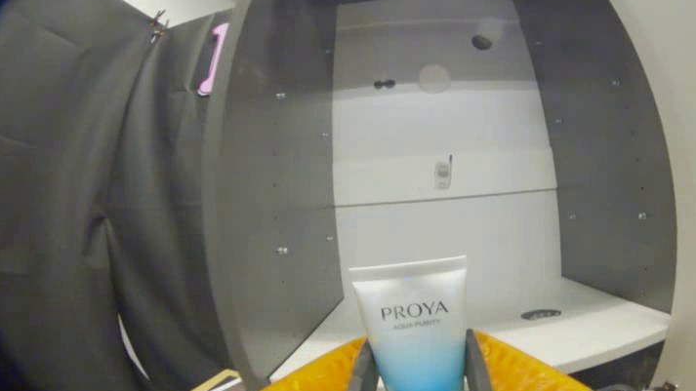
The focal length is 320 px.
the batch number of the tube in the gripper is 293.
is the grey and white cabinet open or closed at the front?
it's open at the front, so you can see right inside.
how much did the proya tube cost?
can't tell from the photo
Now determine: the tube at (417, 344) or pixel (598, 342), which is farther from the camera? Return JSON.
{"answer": "pixel (598, 342)"}
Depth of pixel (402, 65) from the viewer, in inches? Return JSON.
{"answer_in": 20.2}
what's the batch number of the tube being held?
the tube's batch number is 293.
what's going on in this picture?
a gripper is holding a white and blue proya tube in front of a mostly empty grey and white cabinet, with dark fabric hanging on the left.
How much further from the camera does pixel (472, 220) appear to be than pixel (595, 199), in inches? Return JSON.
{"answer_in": 5.9}
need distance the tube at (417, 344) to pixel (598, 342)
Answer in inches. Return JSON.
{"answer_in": 7.7}
